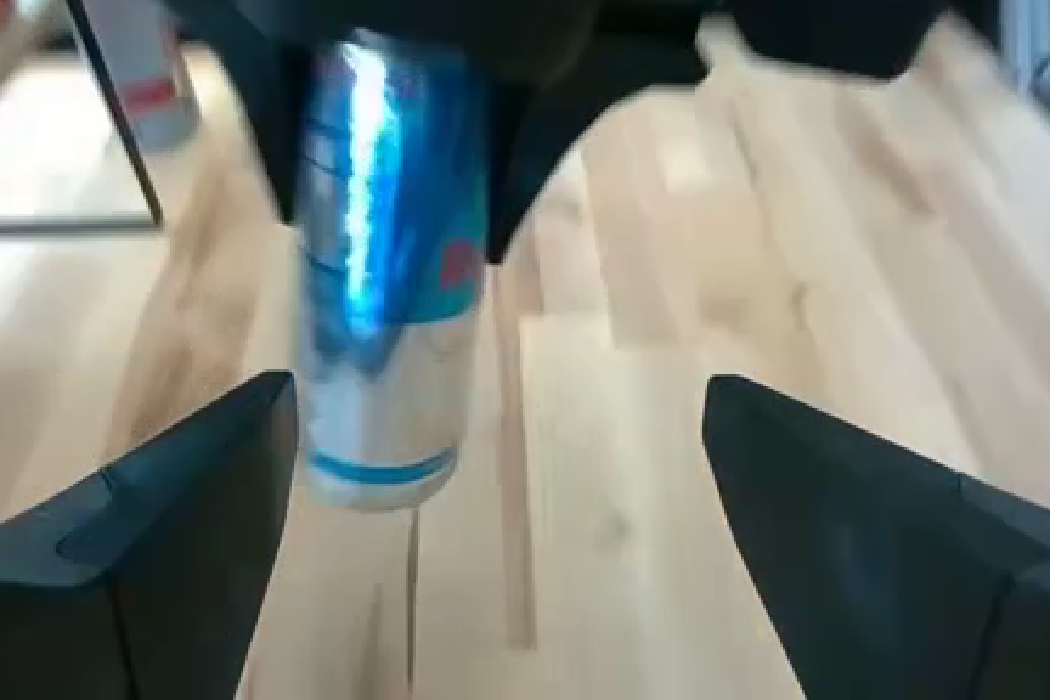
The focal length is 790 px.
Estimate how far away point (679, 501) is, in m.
0.309
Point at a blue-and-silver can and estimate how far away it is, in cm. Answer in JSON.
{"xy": [392, 178], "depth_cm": 17.6}
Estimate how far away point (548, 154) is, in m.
0.182
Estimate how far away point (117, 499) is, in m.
0.068
